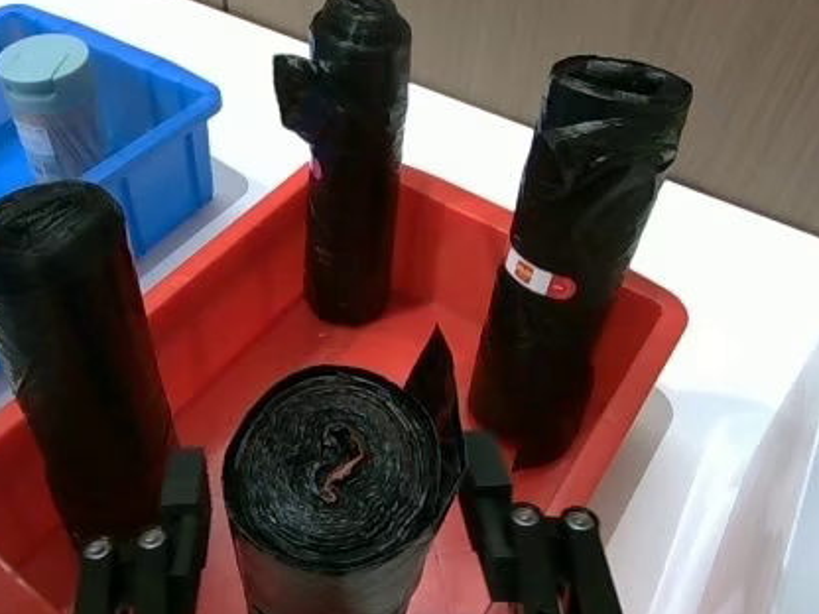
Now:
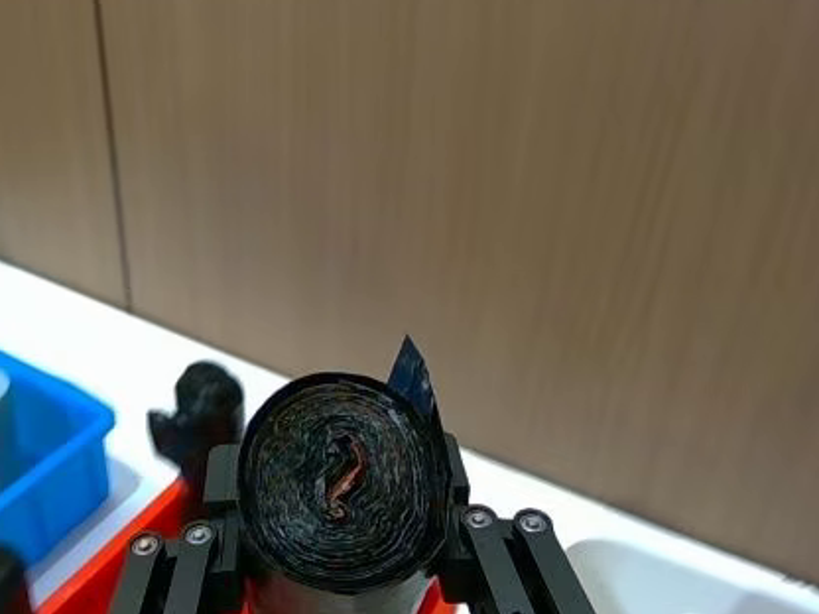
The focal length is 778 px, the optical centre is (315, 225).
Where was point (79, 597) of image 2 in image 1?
[188, 291]
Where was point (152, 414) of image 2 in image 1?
[280, 60]
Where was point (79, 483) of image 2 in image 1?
[178, 176]
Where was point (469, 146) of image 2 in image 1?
out of view
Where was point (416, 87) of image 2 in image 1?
out of view
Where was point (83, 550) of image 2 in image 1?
[184, 254]
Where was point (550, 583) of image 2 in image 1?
on the gripper
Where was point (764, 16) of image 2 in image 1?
out of view
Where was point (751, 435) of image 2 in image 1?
out of view
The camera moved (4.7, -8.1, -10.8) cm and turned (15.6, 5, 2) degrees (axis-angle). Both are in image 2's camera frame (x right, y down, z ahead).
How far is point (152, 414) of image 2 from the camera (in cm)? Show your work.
Match in image 1: (280, 60)
Lens distortion: small
Corrected for the turn = (280, 60) rotated by (-15.6, -5, -2) degrees = (210, 276)
Parallax in y = 276 − 414 = -138 px
Pixels from centre = 276 − 225 = 51 px
Depth = (focal length × move down − pixels from centre × move ahead) ÷ parallax = (778 × (-8.1) − 51 × (-10.8)) ÷ (-138) = (-6301.8 − (-550.8)) ÷ (-138) = -5751 ÷ (-138) = 41.7 cm
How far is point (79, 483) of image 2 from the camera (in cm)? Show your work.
Match in image 1: (178, 176)
Lens distortion: small
Corrected for the turn = (178, 176) rotated by (-15.6, -5, -2) degrees = (105, 398)
Parallax in y = 398 − 483 = -85 px
Pixels from centre = 398 − 225 = 173 px
Depth = (focal length × move down − pixels from centre × move ahead) ÷ parallax = (778 × (-8.1) − 173 × (-10.8)) ÷ (-85) = (-6301.8 − (-1868.4)) ÷ (-85) = -4433.4 ÷ (-85) = 52.2 cm
